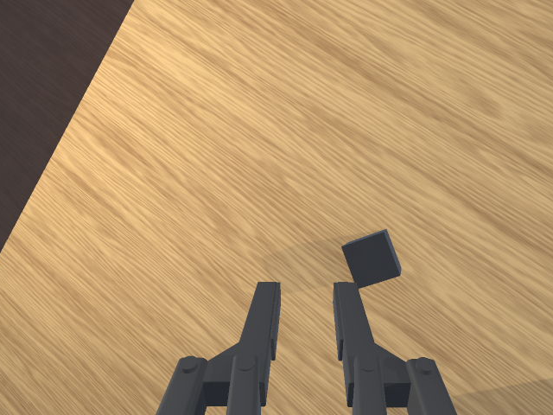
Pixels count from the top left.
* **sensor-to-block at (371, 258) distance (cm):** 34
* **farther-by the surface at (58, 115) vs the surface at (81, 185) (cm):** 119
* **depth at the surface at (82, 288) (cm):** 51
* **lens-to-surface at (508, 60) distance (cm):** 33
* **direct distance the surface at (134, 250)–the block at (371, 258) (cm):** 30
